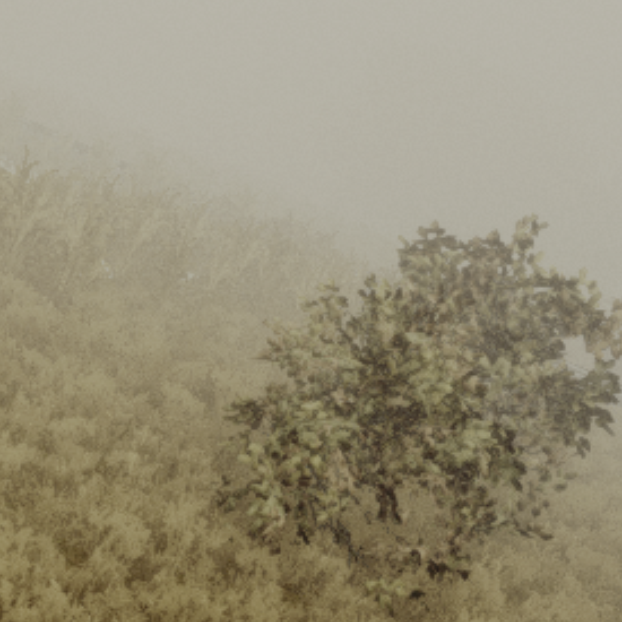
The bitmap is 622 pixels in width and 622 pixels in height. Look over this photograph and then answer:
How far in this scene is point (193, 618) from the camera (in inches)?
195

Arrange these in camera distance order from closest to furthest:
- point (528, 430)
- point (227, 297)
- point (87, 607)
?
point (87, 607), point (528, 430), point (227, 297)

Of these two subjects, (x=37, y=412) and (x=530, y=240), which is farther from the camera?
(x=530, y=240)

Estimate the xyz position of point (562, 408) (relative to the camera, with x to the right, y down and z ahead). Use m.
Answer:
(2.95, 1.14, 8.94)

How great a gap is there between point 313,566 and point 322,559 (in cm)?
11

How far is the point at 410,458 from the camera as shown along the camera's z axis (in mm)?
6471

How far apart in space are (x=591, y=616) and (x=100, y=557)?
4.99m

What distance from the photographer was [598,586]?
10.00m

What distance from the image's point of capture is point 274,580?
20.0ft

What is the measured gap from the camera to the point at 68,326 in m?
8.95

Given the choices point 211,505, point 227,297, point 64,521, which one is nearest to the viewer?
point 64,521

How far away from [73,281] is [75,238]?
669mm

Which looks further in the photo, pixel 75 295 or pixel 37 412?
pixel 75 295

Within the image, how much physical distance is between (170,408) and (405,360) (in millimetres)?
2847

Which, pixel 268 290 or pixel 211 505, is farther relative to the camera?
pixel 268 290

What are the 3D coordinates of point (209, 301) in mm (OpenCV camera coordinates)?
(-1816, -178, 12561)

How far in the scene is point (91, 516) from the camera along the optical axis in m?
5.59

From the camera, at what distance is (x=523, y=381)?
28.3 ft
